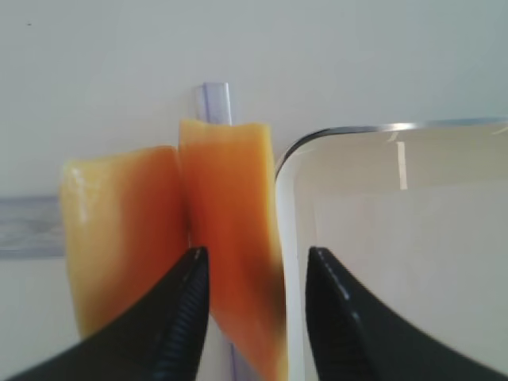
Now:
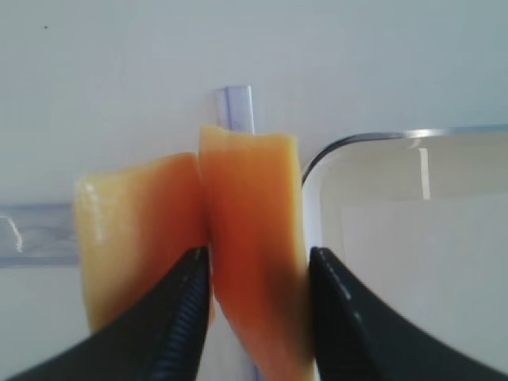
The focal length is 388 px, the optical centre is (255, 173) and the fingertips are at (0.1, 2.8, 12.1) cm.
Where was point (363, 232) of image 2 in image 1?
[337, 222]
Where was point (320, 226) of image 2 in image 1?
[294, 217]
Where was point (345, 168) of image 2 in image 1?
[319, 161]
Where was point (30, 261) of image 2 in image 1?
[12, 254]
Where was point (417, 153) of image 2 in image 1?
[394, 146]
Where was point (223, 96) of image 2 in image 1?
[202, 92]
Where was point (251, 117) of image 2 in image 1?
[228, 112]
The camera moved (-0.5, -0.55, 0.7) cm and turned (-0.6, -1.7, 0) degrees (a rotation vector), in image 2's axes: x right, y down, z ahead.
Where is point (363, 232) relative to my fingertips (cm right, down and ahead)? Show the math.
Match in image 1: (337, 222)
Lens distortion: small
Without the rotation = (337, 222) rotated by (0.6, 1.7, 0) degrees = (349, 218)
Disparity in x = 349 - 363 = -14 px
Pixels from centre = 349 - 255 = 94 px
Depth = (focal length × move right - pixels from centre × move ahead) / disparity = (388 × (-0.5) - 94 × 0.7) / (-14) = (-194 - 65.8) / (-14) = -259.8 / (-14) = 18.6 cm
Right of the camera = (x - centre x) × depth / focal length = (363 - 255) × 18.6 / 388 = 5.2 cm
Down from the camera = (y - centre y) × depth / focal length = (232 - 173) × 18.6 / 388 = 2.8 cm
From the fingertips = (right, down, depth) - fingertips = (5.2, 2.8, 18.6) - (0.1, 2.8, 12.1) = (5.1, 0.0, 6.5) cm
Would the fingertips close on that exact spot? no
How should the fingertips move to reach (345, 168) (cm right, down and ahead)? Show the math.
Match in image 1: (319, 161)
Lens distortion: small
Without the rotation = (319, 161) rotated by (0.6, 1.7, 0) degrees = (331, 157)
Disparity in x = 331 - 345 = -14 px
Pixels from centre = 331 - 255 = 76 px
Depth = (focal length × move right - pixels from centre × move ahead) / disparity = (388 × (-0.5) - 76 × 0.7) / (-14) = (-194 - 53.2) / (-14) = -247.2 / (-14) = 17.7 cm
Right of the camera = (x - centre x) × depth / focal length = (345 - 255) × 17.7 / 388 = 4.1 cm
Down from the camera = (y - centre y) × depth / focal length = (168 - 173) × 17.7 / 388 = -0.2 cm
From the fingertips = (right, down, depth) - fingertips = (4.1, -0.2, 17.7) - (0.1, 2.8, 12.1) = (4.0, -3.0, 5.6) cm
Would the fingertips close on that exact spot? no
